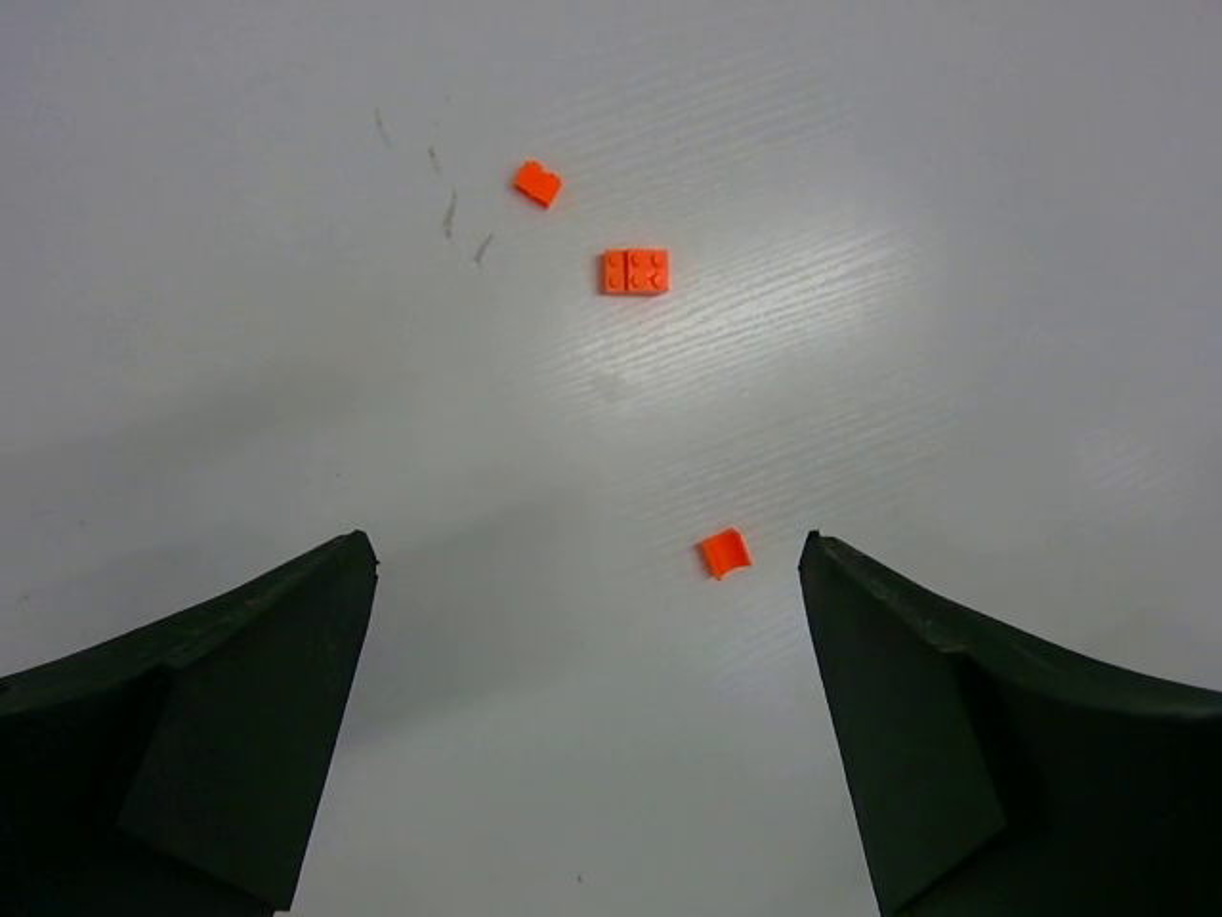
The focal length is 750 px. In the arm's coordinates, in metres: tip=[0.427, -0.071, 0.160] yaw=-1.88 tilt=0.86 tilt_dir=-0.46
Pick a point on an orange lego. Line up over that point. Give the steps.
Orange lego: pixel (722, 553)
Where the gripper would land: (537, 499)
Gap right in the image ~ 0.075 m
Gap up in the image ~ -0.023 m
Image right, in the arm's axes = (cos(yaw), sin(yaw)) = (cos(-1.88), sin(-1.88)) = (-0.304, -0.953)
Image up, in the arm's axes = (-sin(yaw), cos(yaw)) = (0.953, -0.304)
Move = gap right * image right + gap up * image up = 0.075 * (-0.304, -0.953) + (-0.023) * (0.953, -0.304) = (-0.045, -0.064) m
Target = tip + move = (0.427, -0.071) + (-0.045, -0.064) = (0.382, -0.135) m
Distance to move = sqrt((-0.045)**2 + (-0.064)**2) = 0.078 m
Already lined up (within 0.02 m)? 0.078 >= 0.02, so no
